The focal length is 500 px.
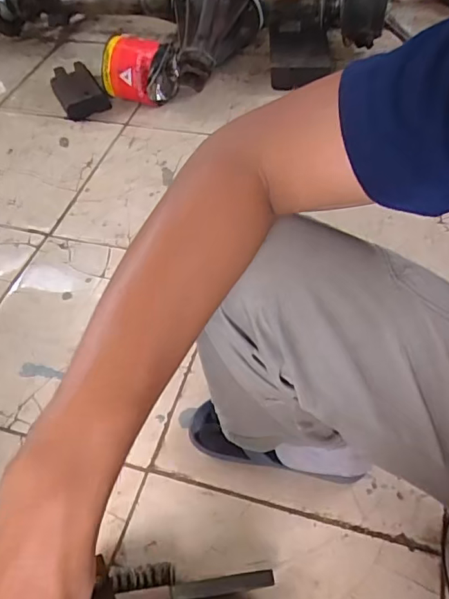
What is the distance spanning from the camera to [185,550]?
2.190 ft

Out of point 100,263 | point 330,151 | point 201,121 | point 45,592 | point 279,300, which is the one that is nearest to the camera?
point 45,592

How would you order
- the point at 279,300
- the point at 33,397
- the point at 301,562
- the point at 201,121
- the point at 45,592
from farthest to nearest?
1. the point at 201,121
2. the point at 33,397
3. the point at 301,562
4. the point at 279,300
5. the point at 45,592

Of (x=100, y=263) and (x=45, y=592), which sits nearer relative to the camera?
(x=45, y=592)

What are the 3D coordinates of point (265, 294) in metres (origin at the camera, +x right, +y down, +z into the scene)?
(0.027, -0.004, 0.334)

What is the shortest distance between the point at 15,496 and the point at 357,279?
0.800 ft

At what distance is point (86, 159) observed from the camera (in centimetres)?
123.0

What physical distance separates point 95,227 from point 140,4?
2.411ft

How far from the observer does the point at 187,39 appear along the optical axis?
1.364m

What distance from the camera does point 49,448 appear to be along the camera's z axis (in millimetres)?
254

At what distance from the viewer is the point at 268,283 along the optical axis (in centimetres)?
33.2

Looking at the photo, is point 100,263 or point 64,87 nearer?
point 100,263

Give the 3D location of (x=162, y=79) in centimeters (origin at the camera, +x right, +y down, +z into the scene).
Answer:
(-16.9, -59.6, 133.5)

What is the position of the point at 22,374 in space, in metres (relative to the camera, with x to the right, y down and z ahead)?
(-0.348, 0.129, 0.868)

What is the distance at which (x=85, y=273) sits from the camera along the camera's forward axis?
1.010 m

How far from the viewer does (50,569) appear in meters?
0.244

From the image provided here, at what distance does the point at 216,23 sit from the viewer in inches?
51.88

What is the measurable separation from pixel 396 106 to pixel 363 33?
46.72 inches

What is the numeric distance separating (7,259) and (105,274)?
22.2 cm

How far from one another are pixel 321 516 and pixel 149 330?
51.7cm

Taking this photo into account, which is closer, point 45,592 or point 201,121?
point 45,592

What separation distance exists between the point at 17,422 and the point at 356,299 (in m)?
0.666

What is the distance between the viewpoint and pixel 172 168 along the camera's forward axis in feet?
3.925
